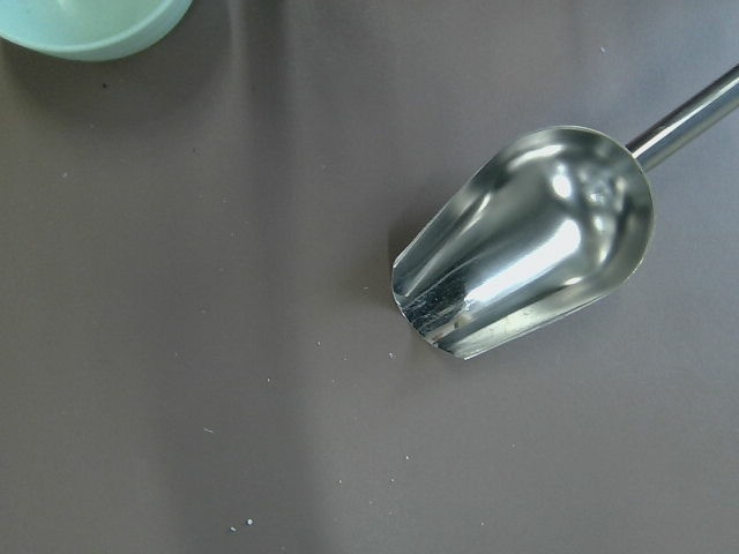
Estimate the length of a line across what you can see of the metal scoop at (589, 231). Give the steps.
Physical size ~ 9.5 cm
Edges: (541, 131), (616, 287)
Size in the image = sqrt((616 - 541)**2 + (287 - 131)**2) = 173 px
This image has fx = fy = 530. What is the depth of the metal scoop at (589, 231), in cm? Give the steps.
Depth = focal length * physical size / size in the image = 530 * 9.5 / 173 = 29.1 cm
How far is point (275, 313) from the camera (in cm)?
32.2
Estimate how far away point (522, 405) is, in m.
0.33
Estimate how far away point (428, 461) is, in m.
0.32
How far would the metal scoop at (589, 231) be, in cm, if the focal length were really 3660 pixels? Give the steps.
Depth = focal length * physical size / size in the image = 3660 * 9.5 / 173 = 201.0 cm
